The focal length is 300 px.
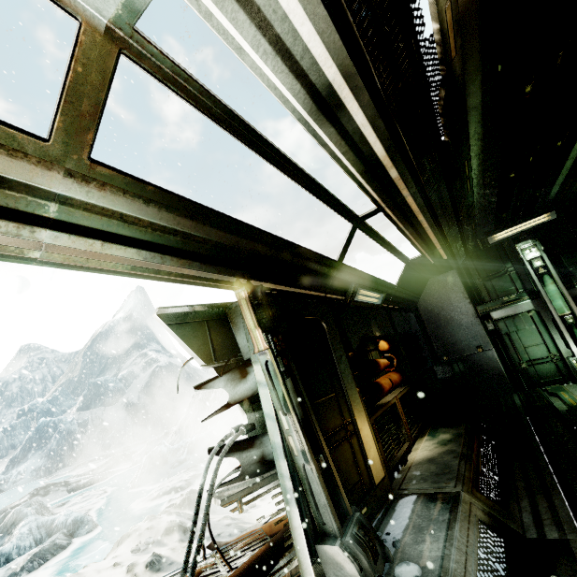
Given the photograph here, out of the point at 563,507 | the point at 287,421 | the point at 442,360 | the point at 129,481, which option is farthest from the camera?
the point at 129,481

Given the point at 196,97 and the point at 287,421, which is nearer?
the point at 196,97

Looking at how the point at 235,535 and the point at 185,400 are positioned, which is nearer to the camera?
the point at 235,535

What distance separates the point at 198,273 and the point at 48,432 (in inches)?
1834

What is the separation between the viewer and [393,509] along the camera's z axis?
11.6 ft

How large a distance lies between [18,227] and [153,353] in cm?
5982

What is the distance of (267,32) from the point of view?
1725 millimetres

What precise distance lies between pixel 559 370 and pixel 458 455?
6391 millimetres

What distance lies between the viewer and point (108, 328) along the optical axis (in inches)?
2560

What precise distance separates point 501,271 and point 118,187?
10.7 m

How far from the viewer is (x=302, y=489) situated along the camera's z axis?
9.22 ft

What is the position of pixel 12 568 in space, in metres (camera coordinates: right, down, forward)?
(-7.20, 7.29, 7.80)

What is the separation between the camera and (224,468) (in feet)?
40.5

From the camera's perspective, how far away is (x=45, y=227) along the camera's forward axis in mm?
1626

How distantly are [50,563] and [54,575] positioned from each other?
2.24 feet

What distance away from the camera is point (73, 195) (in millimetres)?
1666

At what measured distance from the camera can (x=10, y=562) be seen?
327 inches

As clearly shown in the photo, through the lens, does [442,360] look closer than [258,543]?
No

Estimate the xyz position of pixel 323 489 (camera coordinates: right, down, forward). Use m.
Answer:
(0.29, 1.72, 2.59)

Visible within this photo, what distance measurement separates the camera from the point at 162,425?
133 feet

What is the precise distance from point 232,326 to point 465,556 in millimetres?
2906

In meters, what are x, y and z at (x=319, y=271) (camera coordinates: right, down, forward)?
(0.43, -0.23, 4.21)

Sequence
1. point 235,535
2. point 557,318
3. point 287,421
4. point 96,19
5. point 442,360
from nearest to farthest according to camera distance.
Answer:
point 96,19
point 287,421
point 235,535
point 557,318
point 442,360
